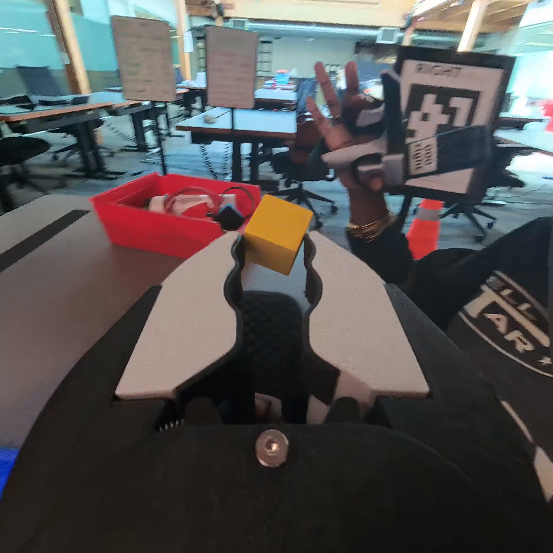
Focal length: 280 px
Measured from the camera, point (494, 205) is 2.88 meters away.
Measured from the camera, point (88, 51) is 4.45 meters away.
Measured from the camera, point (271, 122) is 1.96 meters away.
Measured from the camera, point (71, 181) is 2.87 meters away.
